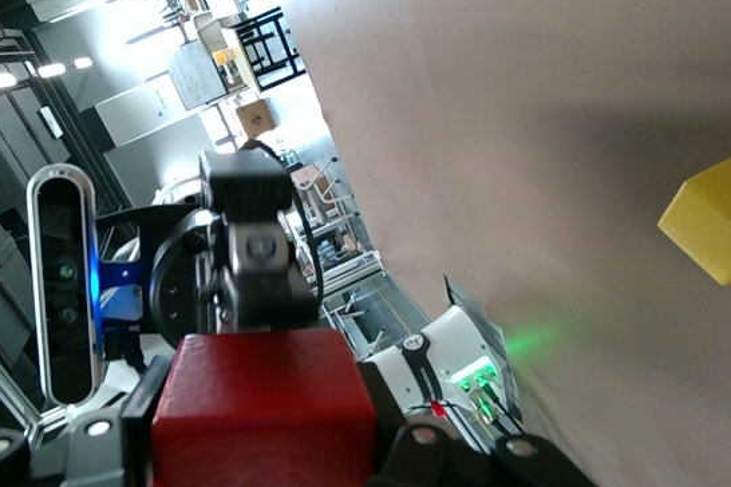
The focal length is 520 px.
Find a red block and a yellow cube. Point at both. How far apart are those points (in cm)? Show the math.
Red block: pixel (261, 410), depth ≈ 12.0 cm
Yellow cube: pixel (696, 221), depth ≈ 29.2 cm
Offset across the image ≈ 23.6 cm
Depth offset = 29.2 − 12.0 = 17.2 cm
Distance = √(offset across the image² + depth offset²) = √(23.6² + 17.2²) = 29.2 cm
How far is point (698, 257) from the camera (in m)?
0.300
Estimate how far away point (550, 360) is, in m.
0.692
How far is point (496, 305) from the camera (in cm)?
80.2
